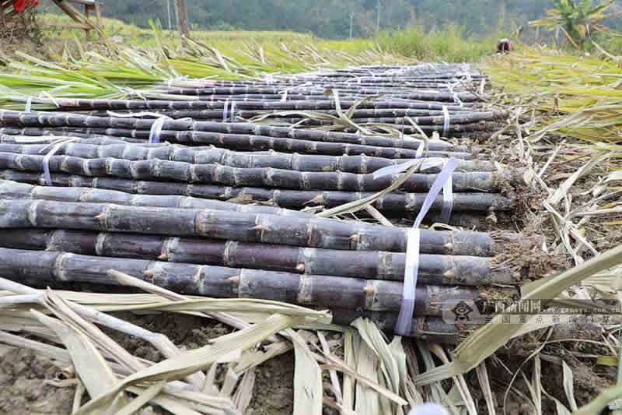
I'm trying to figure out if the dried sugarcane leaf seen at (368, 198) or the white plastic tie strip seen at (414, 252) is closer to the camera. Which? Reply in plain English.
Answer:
Measured from the camera, the closer of the dried sugarcane leaf seen at (368, 198) and the white plastic tie strip seen at (414, 252) is the white plastic tie strip.
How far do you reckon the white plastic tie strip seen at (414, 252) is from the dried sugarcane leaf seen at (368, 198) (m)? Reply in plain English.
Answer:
From the white plastic tie strip seen at (414, 252) to the dried sugarcane leaf seen at (368, 198) it is 0.181 metres.
